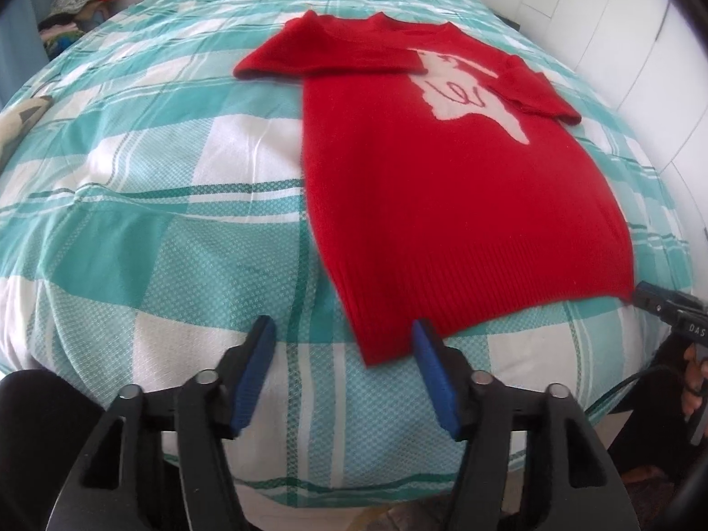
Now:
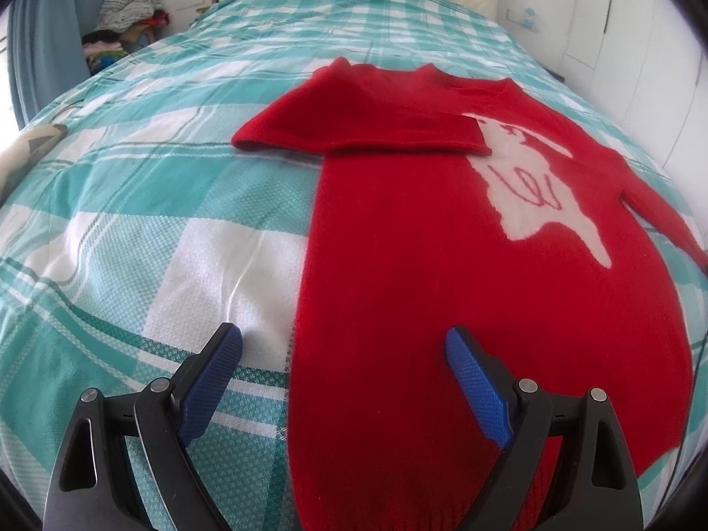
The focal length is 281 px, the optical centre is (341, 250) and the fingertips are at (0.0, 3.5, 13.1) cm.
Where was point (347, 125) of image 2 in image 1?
[318, 57]
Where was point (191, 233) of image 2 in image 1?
[219, 123]
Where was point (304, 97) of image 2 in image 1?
[285, 38]
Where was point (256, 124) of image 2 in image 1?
[253, 58]
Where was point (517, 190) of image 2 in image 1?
[447, 95]
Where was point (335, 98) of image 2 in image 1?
[307, 38]
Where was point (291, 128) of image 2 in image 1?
[279, 59]
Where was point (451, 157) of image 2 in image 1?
[396, 75]
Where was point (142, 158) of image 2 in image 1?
[154, 93]
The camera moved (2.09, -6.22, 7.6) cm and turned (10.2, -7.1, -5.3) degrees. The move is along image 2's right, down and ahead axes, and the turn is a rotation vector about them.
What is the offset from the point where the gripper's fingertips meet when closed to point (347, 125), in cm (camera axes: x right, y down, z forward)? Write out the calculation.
Same point in image 1: (318, 57)
Lens distortion: too large to triangulate
Depth ~ 21.0 cm
Right of the camera ~ 0.5 cm
Down from the camera ~ -10.1 cm
Offset = (right, down, depth) - fingertips = (0.5, -10.1, 21.0) - (0.0, 3.5, 13.1) = (0.5, -13.6, 7.9) cm
If I closed now, would that point be between the fingertips? no
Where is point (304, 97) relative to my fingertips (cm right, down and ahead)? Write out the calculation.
Same point in image 1: (285, 38)
Lens distortion: too large to triangulate
Depth ~ 19.0 cm
Right of the camera ~ -2.9 cm
Down from the camera ~ -11.7 cm
Offset = (right, down, depth) - fingertips = (-2.9, -11.7, 19.0) - (0.0, 3.5, 13.1) = (-2.9, -15.2, 5.9) cm
If I closed now, would that point be between the fingertips? no
